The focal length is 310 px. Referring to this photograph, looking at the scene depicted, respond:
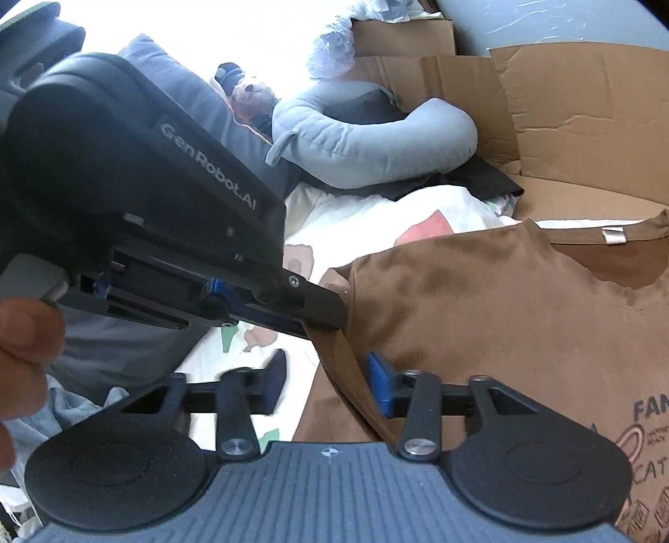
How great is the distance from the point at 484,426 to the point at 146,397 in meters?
0.09

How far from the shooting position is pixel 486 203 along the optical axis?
35.5 centimetres

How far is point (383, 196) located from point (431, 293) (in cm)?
16.0

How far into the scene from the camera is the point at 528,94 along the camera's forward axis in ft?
1.06

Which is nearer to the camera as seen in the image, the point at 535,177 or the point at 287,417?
the point at 287,417

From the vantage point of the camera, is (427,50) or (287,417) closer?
(287,417)

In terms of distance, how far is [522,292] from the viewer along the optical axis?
0.24 meters

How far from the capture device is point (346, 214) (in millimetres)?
390

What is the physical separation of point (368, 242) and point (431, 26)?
363 millimetres

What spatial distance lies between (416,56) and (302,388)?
50.5 centimetres

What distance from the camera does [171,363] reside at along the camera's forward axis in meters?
0.40

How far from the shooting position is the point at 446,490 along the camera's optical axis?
0.143 ft

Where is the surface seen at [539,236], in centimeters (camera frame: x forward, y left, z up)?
(25.8, -20.6, 4.8)

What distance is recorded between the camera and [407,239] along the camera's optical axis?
308mm

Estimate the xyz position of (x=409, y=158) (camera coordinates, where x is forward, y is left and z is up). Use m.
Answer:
(0.343, -0.093, 0.151)

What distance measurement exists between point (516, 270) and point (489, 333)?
74 millimetres

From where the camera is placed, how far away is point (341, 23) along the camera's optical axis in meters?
0.38

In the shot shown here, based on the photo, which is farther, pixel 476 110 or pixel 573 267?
pixel 476 110

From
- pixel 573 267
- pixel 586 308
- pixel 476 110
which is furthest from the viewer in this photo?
pixel 476 110

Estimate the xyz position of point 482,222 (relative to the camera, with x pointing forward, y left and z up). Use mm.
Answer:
(300, -160, 66)

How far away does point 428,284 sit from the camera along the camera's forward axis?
10.86 inches

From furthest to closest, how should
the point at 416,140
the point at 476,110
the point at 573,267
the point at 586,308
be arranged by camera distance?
the point at 476,110
the point at 416,140
the point at 573,267
the point at 586,308

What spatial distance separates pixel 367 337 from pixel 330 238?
144 mm
